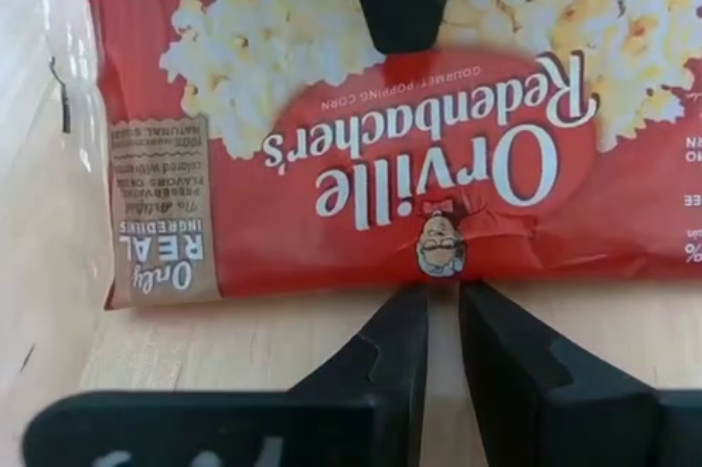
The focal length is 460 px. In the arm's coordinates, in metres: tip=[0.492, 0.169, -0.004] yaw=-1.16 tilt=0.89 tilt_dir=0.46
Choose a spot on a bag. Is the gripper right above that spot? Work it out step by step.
Bag: pixel (442, 126)
Going straight down, the gripper lands at: (449, 292)
Offset right in the picture ~ -0.001 m
Offset up in the picture ~ 0.025 m
Picture right, in the arm's axes = (cos(yaw), sin(yaw)) = (cos(-1.16), sin(-1.16)) = (0.399, -0.917)
Picture up, in the arm's axes = (-sin(yaw), cos(yaw)) = (0.917, 0.399)
Move = offset right * picture right + offset up * picture up = -0.001 * (0.399, -0.917) + 0.025 * (0.917, 0.399) = (0.023, 0.011) m
New position = tip + move = (0.492, 0.169) + (0.023, 0.011) = (0.515, 0.180) m
Distance to move = sqrt(0.023**2 + 0.011**2) = 0.025 m
Lined up (within 0.02 m)? 0.025 >= 0.02, so no
